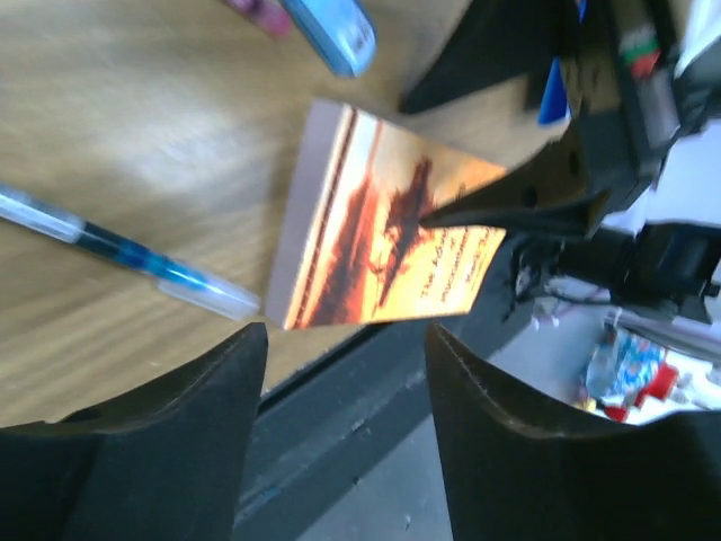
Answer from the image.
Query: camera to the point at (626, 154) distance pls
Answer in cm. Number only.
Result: 11.9
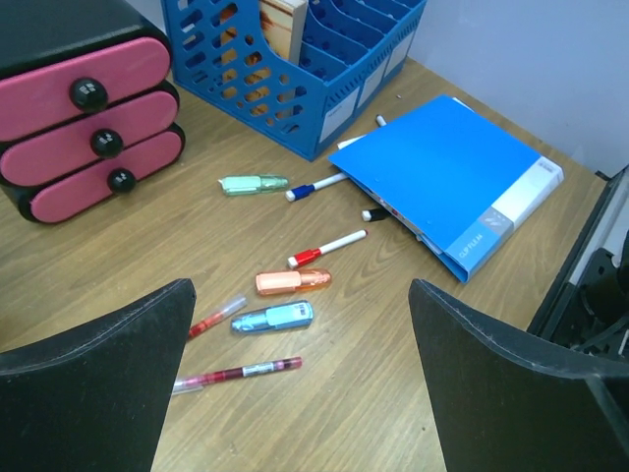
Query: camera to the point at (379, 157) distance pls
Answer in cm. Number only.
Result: 53.4
